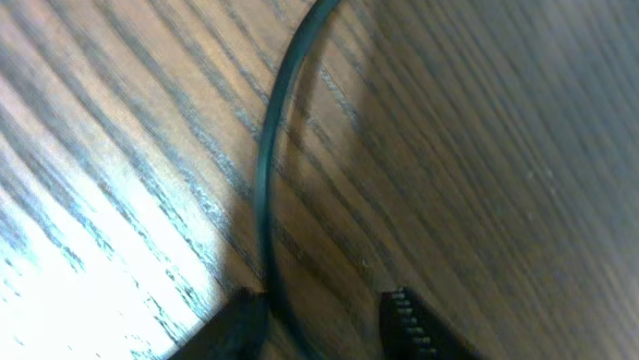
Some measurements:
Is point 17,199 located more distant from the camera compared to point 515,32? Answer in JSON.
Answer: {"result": false}
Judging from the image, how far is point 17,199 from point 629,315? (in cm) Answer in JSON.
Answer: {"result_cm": 20.0}
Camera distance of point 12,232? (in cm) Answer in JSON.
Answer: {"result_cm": 9.2}
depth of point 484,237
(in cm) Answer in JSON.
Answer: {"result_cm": 11.5}
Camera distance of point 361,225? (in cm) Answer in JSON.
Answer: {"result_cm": 10.8}
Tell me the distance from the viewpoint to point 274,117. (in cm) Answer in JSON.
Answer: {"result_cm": 10.1}
